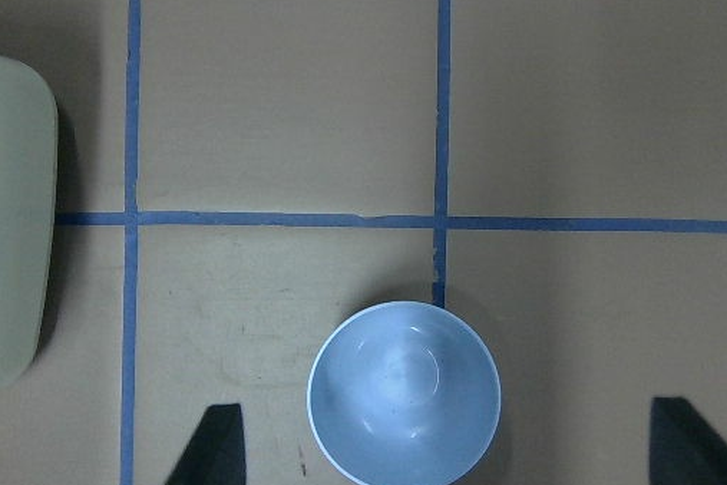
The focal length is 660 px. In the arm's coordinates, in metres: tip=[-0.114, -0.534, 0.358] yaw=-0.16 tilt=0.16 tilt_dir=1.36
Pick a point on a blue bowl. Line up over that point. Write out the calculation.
Blue bowl: pixel (405, 392)
Going straight down, the gripper lands at: (408, 273)
Offset right in the picture ≈ -0.005 m
Offset up in the picture ≈ -0.092 m
Picture right, in the arm's axes = (cos(yaw), sin(yaw)) = (cos(-0.16), sin(-0.16)) = (0.987, -0.159)
Picture up, in the arm's axes = (-sin(yaw), cos(yaw)) = (0.159, 0.987)
Move = offset right × picture right + offset up × picture up = -0.005 × (0.987, -0.159) + (-0.092) × (0.159, 0.987) = (-0.020, -0.090) m
New position = tip + move = (-0.114, -0.534) + (-0.020, -0.090) = (-0.134, -0.624) m
Length of the move = √((-0.020)² + (-0.090)²) = 0.092 m
Lined up before the move (within 0.02 m)? 0.092 ≥ 0.02, so no
